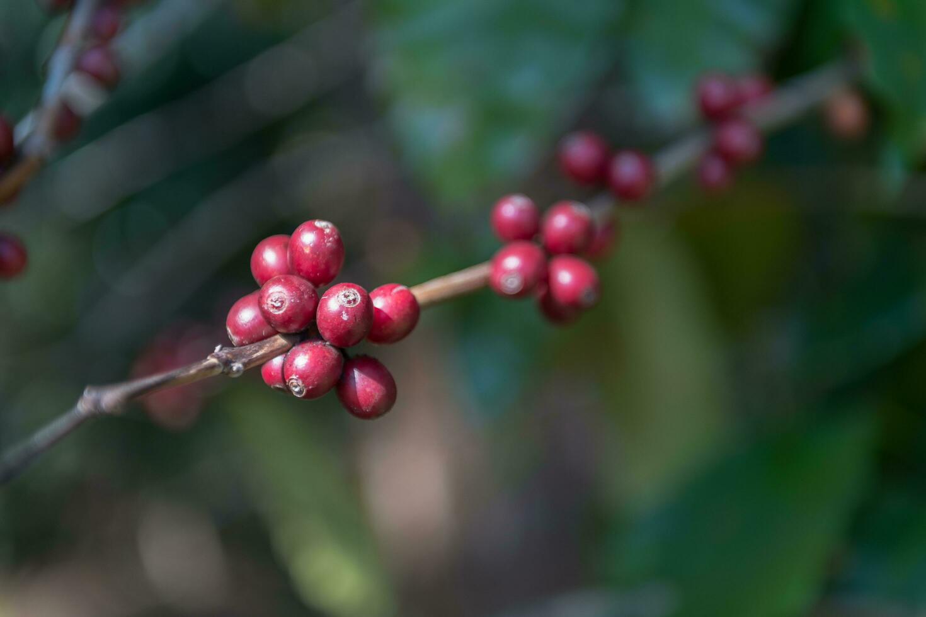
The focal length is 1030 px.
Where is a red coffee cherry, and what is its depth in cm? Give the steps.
Location: (317, 252)
Endpoints: (313, 220), (319, 286)
Size in the image = √((319 − 313)² + (286 − 220)²) = 66 px
True size ≈ 1.4 cm
Depth = focal length × true size / size in the image = 1030 × 1.4 / 66 = 21.8 cm
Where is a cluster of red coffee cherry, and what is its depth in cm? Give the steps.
Location: (321, 320)
Endpoints: (260, 242), (390, 407)
Size in the image = √((390 − 260)² + (407 − 242)²) = 210 px
True size ≈ 4.4 cm
Depth = focal length × true size / size in the image = 1030 × 4.4 / 210 = 21.6 cm
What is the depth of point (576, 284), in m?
0.26
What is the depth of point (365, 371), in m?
0.22
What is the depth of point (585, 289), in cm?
25.6
